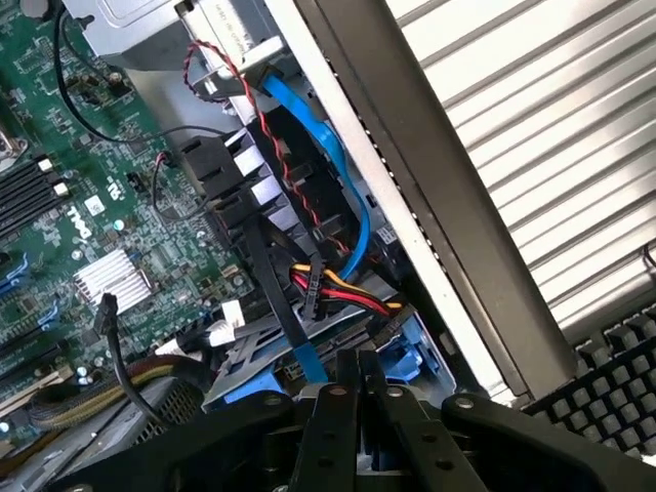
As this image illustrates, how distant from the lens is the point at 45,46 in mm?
306

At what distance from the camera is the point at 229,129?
32.5cm

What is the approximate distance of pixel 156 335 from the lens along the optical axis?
0.331 meters

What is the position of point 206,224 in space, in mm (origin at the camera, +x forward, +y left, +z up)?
(323, 97, 20)

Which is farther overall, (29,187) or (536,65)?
(536,65)

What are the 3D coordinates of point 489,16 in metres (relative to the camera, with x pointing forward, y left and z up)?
(0.342, -0.138, 0.200)

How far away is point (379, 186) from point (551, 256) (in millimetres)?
267

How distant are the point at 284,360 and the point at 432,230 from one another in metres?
0.097

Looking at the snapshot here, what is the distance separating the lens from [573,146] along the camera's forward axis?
14.08 inches

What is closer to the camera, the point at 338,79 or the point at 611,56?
the point at 338,79

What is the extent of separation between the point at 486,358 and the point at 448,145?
0.099 m

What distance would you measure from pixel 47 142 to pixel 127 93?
0.242 feet

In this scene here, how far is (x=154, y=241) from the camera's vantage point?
0.324 meters

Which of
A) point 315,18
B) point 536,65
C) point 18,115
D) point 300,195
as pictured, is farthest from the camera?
point 536,65

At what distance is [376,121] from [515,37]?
0.841 ft

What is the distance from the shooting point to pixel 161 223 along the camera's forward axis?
0.323 m

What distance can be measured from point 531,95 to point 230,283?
0.307 m

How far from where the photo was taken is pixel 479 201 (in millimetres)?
180

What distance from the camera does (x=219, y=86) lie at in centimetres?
18.3

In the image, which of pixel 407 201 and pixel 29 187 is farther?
pixel 29 187

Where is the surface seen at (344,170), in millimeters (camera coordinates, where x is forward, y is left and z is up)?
(190, -8, 37)

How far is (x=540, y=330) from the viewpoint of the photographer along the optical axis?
18.7cm

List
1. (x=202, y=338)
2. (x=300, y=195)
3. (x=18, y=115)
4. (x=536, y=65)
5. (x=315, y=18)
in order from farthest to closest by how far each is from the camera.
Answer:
(x=536, y=65) → (x=18, y=115) → (x=202, y=338) → (x=300, y=195) → (x=315, y=18)
